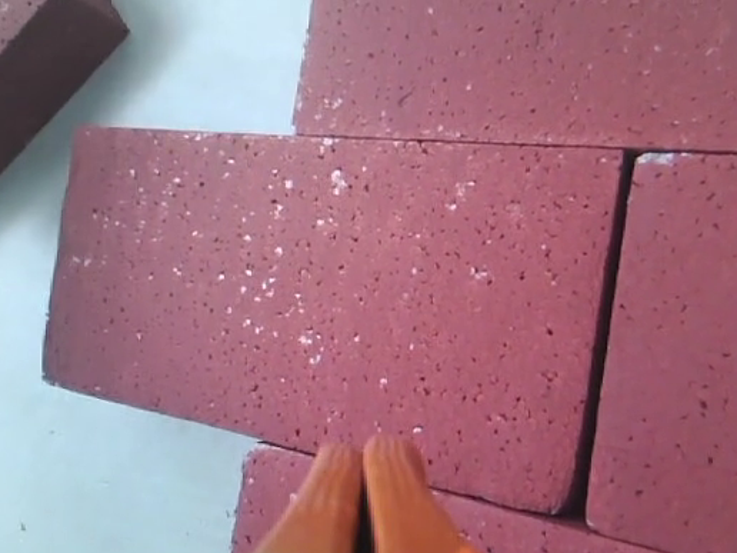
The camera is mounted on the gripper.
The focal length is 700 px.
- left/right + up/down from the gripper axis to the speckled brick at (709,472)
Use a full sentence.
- Aligning the claw with the speckled brick at (709,472) in the gripper frame takes 10.0 cm to the right and 4.4 cm down.
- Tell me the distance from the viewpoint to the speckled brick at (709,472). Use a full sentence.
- In camera coordinates, the speckled brick at (709,472) has a depth of 20.5 cm.
